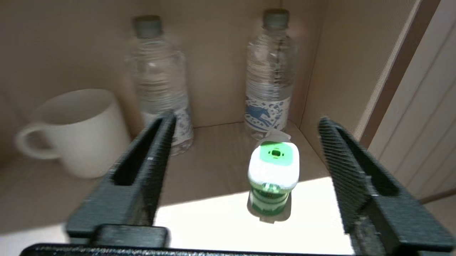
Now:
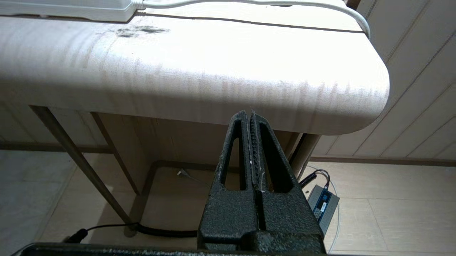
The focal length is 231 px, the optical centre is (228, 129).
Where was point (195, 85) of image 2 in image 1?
out of view
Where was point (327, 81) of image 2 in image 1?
out of view
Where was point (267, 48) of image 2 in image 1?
out of view
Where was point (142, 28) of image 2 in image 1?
out of view
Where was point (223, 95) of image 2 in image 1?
out of view
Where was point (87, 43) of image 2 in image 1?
out of view
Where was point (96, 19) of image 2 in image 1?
out of view
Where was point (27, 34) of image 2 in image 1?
out of view
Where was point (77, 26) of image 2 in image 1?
out of view
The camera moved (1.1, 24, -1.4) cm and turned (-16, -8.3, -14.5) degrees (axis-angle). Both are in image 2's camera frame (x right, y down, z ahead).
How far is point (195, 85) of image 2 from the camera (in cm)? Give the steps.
In image 1: out of view, so can't triangulate
Estimated depth ≈ 25.9 cm
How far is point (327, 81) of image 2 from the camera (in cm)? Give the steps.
In image 1: out of view, so can't triangulate
Estimated depth ≈ 25.3 cm
